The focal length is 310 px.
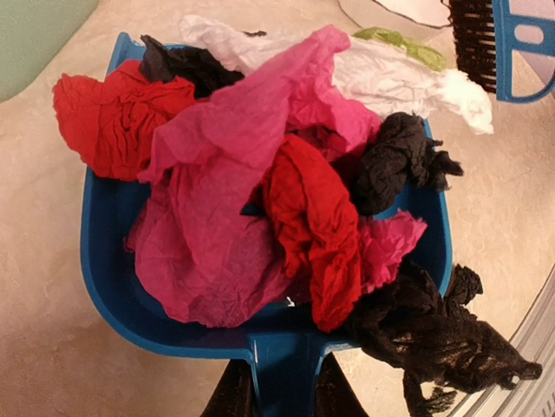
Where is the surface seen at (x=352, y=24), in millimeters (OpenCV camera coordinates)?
(78, -193, 276)

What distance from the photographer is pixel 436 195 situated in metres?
0.098

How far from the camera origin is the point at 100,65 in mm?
209

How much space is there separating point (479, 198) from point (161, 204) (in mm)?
263

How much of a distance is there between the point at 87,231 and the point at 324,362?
0.073m

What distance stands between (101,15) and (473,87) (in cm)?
32.1

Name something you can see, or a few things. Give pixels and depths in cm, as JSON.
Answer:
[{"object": "blue dustpan", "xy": [114, 278], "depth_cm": 8.2}]

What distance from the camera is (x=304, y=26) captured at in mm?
261

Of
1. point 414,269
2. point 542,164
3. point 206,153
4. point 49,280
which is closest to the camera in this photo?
point 206,153

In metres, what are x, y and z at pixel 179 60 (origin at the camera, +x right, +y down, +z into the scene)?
(-0.029, -0.043, 0.079)

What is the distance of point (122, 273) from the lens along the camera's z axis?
0.089m

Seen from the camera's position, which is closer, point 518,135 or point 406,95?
point 406,95

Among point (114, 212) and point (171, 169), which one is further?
point (114, 212)

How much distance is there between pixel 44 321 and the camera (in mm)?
143

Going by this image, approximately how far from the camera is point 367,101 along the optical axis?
8.6 cm

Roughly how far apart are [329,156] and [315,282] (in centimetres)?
3.5

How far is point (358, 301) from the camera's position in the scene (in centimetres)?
7.9

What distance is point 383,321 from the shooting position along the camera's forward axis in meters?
0.075
